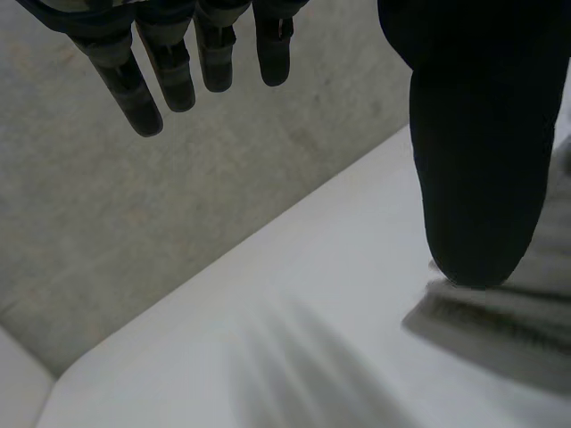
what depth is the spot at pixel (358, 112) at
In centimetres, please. ~73 cm.
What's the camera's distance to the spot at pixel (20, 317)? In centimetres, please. ~56 cm.
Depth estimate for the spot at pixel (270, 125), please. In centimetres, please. ~67 cm.
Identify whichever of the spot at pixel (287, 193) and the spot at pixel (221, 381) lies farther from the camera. The spot at pixel (287, 193).
